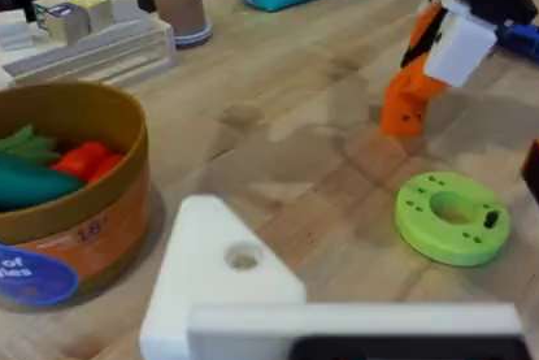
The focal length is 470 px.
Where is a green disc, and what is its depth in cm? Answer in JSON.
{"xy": [452, 213], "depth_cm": 39.2}
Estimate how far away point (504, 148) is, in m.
0.47
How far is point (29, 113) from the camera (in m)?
0.35
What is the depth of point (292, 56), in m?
0.60
